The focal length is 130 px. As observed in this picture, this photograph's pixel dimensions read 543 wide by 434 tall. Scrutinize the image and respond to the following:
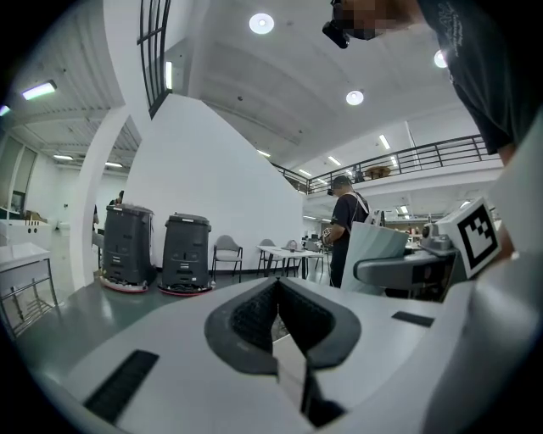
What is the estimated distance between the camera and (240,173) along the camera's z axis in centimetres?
257.6

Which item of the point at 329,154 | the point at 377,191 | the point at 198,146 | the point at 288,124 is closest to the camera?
the point at 198,146

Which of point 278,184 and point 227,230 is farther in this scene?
point 278,184

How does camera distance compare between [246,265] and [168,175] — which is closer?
[168,175]

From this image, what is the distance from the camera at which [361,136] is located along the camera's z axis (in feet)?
14.631

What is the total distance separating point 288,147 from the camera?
6.733 m

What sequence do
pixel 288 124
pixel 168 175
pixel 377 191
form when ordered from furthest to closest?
pixel 288 124 → pixel 377 191 → pixel 168 175

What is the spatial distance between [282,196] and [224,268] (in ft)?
6.881

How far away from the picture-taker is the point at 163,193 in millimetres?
1763

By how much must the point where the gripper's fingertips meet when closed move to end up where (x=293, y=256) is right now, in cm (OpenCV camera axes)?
(21.4, 40.0, 126.8)

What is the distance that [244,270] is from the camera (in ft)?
8.198

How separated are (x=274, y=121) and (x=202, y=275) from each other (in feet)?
20.846

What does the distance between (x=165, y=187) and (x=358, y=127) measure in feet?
22.212

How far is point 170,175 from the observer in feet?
6.025

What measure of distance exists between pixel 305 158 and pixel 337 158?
1.977m

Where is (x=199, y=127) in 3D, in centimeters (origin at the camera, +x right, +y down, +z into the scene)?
(-148.2, -178.9, 208.4)

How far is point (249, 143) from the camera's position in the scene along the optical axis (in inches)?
106.50

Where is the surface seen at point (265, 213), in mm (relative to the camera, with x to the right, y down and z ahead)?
(-179, -58, 2871)

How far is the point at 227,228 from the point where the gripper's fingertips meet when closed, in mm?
2439

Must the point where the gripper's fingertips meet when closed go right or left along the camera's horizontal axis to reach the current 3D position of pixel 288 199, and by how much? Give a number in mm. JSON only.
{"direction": "right", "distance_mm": 403}

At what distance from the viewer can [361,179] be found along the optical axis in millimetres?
4153

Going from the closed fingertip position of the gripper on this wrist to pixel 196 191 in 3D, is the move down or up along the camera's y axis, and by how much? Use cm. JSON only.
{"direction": "up", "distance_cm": 49.7}

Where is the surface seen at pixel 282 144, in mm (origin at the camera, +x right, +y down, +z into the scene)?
(497, -3952, 6548)

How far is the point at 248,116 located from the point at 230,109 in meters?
0.846

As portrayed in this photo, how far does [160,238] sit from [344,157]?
27.595 feet

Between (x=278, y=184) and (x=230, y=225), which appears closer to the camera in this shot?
(x=230, y=225)

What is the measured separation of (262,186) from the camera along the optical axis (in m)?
2.868
